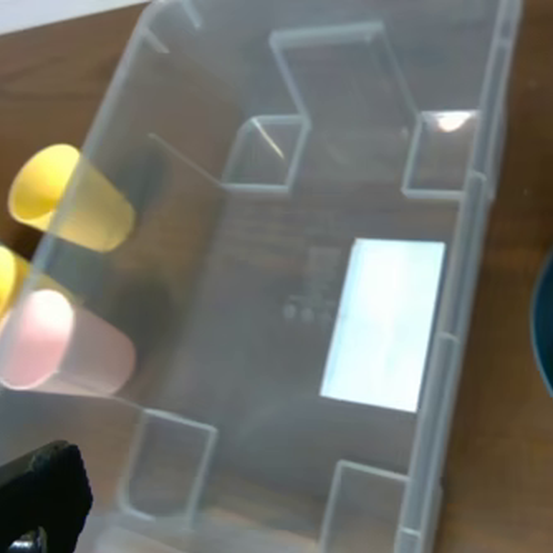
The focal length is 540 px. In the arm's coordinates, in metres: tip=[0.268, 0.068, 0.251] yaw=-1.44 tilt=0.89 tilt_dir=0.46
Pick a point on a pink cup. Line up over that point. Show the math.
Pink cup: pixel (67, 355)
Spot straight below the gripper: (497, 514)
Gap right in the picture ~ -0.271 m
Gap up in the picture ~ 0.100 m
Picture right, in the arm's axes = (cos(yaw), sin(yaw)) = (cos(-1.44), sin(-1.44)) = (0.130, -0.991)
Picture up, in the arm's axes = (-sin(yaw), cos(yaw)) = (0.991, 0.130)
Move = gap right * picture right + gap up * picture up = -0.271 * (0.130, -0.991) + 0.100 * (0.991, 0.130) = (0.064, 0.282) m
Target = tip + move = (0.268, 0.068) + (0.064, 0.282) = (0.332, 0.350) m
Length of the move = sqrt(0.064**2 + 0.282**2) = 0.289 m
Lined up already (within 0.02 m)? 0.289 >= 0.02, so no
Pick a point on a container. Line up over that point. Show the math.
Container: pixel (295, 143)
Spot straight below the gripper: (497, 514)
Gap right in the picture ~ -0.136 m
Gap up in the picture ~ 0.296 m
Picture right, in the arm's axes = (cos(yaw), sin(yaw)) = (cos(-1.44), sin(-1.44)) = (0.130, -0.991)
Picture up, in the arm's axes = (-sin(yaw), cos(yaw)) = (0.991, 0.130)
Move = gap right * picture right + gap up * picture up = -0.136 * (0.130, -0.991) + 0.296 * (0.991, 0.130) = (0.276, 0.173) m
Target = tip + move = (0.268, 0.068) + (0.276, 0.173) = (0.544, 0.241) m
Length of the move = sqrt(0.276**2 + 0.173**2) = 0.326 m
Lined up already (within 0.02 m)? 0.326 >= 0.02, so no
